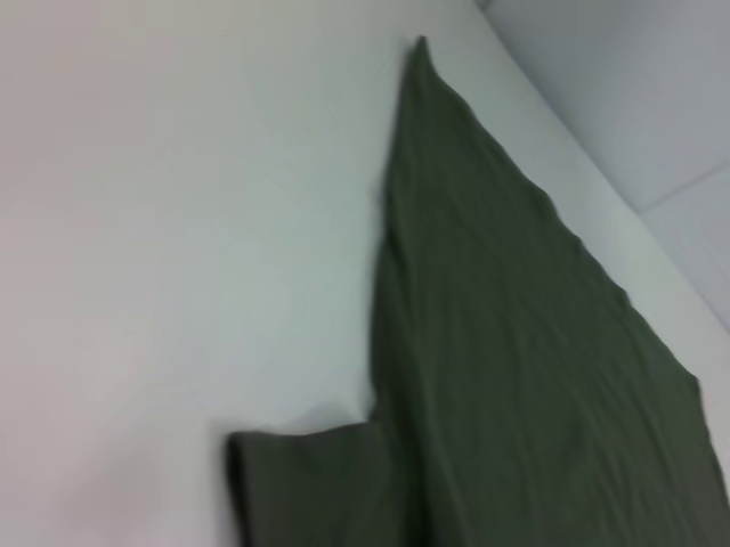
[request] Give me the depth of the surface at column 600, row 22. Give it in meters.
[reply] around 0.883 m
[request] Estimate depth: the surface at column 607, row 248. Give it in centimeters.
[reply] around 81.6 cm
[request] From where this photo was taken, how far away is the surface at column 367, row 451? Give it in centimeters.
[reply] around 29.8 cm
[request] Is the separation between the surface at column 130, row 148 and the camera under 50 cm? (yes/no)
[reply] yes
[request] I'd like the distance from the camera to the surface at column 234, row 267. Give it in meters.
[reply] around 0.294 m
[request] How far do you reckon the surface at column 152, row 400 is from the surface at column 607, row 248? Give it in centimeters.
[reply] around 69.2 cm
